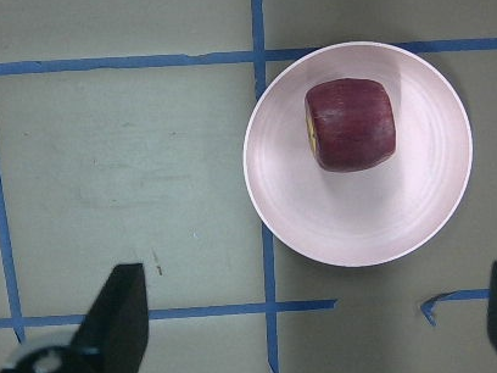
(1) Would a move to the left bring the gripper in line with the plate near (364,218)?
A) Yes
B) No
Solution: B
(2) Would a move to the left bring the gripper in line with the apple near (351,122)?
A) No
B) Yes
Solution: A
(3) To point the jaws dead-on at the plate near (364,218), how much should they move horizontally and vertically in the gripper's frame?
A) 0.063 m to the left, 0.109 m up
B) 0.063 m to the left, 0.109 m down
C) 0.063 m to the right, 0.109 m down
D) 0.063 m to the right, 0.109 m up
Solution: C
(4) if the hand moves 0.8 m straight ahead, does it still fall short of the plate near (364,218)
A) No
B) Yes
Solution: A
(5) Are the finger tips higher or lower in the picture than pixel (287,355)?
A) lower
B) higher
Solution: B
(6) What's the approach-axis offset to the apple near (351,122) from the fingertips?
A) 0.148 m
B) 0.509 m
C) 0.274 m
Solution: C
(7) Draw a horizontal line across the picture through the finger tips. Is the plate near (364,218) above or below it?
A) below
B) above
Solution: B
